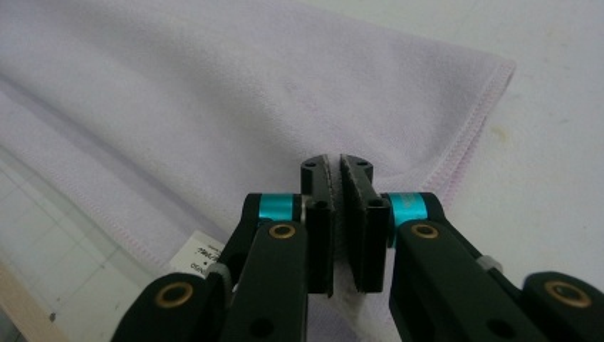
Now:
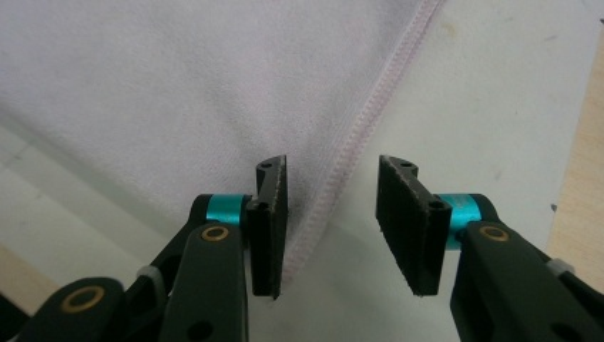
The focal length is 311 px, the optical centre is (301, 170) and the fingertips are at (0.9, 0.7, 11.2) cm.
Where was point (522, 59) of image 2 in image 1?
[584, 164]
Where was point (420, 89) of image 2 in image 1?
[474, 199]
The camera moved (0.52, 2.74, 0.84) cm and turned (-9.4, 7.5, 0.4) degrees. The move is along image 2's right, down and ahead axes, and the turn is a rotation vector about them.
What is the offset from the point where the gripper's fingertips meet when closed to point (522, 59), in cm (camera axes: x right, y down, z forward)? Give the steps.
Same point in image 1: (584, 164)
Lens distortion: small
With the camera's turn undone = (584, 164) rotated by (9.4, -7.5, -0.4) degrees = (521, 114)
Disparity in y = 114 - 59 = 55 px
Pixels from centre = 114 - 170 = -56 px
Depth = (focal length * move down - pixels from centre * move ahead) / disparity = (311 * 2.74 - (-56) * 0.84) / 55 = (852.14 - (-47.04)) / 55 = 899.18 / 55 = 16.3 cm
Right of the camera = (x - centre x) * depth / focal length = (522 - 301) * 16.3 / 311 = 11.6 cm
Down from the camera = (y - centre y) * depth / focal length = (59 - 170) * 16.3 / 311 = -5.8 cm
From the fingertips = (right, down, depth) - fingertips = (11.6, -5.8, 16.3) - (0.9, 0.7, 11.2) = (10.7, -6.5, 5.1) cm
Between the fingers? no
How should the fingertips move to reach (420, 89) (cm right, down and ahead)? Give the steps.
Same point in image 1: (474, 199)
Lens distortion: small
With the camera's turn undone = (474, 199) rotated by (9.4, -7.5, -0.4) degrees = (424, 147)
Disparity in y = 147 - 89 = 58 px
Pixels from centre = 147 - 170 = -23 px
Depth = (focal length * move down - pixels from centre * move ahead) / disparity = (311 * 2.74 - (-23) * 0.84) / 58 = (852.14 - (-19.32)) / 58 = 871.46 / 58 = 15.0 cm
Right of the camera = (x - centre x) * depth / focal length = (420 - 301) * 15.0 / 311 = 5.7 cm
Down from the camera = (y - centre y) * depth / focal length = (89 - 170) * 15.0 / 311 = -3.9 cm
From the fingertips = (right, down, depth) - fingertips = (5.7, -3.9, 15.0) - (0.9, 0.7, 11.2) = (4.8, -4.6, 3.8) cm
Between the fingers? no
